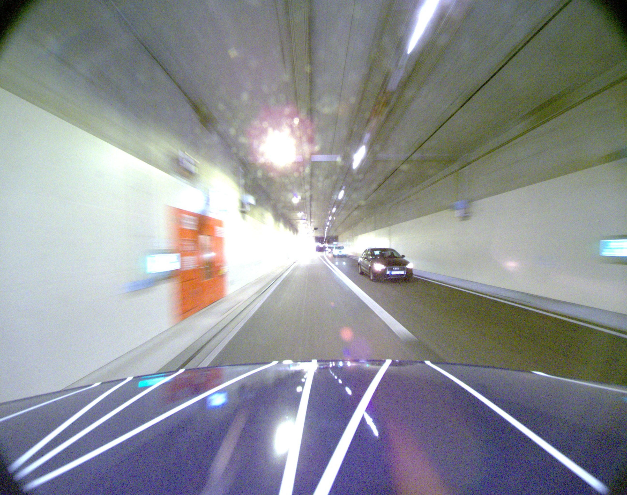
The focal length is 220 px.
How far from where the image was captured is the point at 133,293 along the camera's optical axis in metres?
3.42

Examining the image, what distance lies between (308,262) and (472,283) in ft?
54.9

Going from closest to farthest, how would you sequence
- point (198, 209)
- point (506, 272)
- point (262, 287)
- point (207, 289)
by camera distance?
point (198, 209)
point (207, 289)
point (506, 272)
point (262, 287)

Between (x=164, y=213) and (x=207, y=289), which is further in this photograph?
(x=207, y=289)

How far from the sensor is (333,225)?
3623 centimetres

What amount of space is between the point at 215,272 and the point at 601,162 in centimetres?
927

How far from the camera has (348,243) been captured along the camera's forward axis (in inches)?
1708

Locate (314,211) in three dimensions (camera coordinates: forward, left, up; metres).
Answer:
(20.91, -0.02, 3.64)

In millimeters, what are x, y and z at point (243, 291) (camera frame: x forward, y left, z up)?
(8626, 2779, -1616)

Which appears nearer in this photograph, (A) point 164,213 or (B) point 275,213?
(A) point 164,213

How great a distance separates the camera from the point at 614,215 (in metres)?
4.31

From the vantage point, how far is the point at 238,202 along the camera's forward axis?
8409 mm

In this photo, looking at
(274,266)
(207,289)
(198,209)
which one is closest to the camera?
(198,209)

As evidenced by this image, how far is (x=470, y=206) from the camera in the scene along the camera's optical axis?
27.4ft

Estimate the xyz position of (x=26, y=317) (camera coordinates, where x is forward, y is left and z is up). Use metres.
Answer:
(2.17, 2.84, -0.67)

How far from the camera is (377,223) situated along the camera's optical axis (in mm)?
21015

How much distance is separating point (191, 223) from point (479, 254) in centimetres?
930

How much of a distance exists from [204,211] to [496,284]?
922 centimetres

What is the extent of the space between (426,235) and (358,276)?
4257 millimetres

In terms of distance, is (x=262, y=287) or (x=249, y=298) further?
(x=262, y=287)

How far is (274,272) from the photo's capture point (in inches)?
588

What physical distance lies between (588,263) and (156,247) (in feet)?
29.0

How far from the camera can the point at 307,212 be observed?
20.7 meters
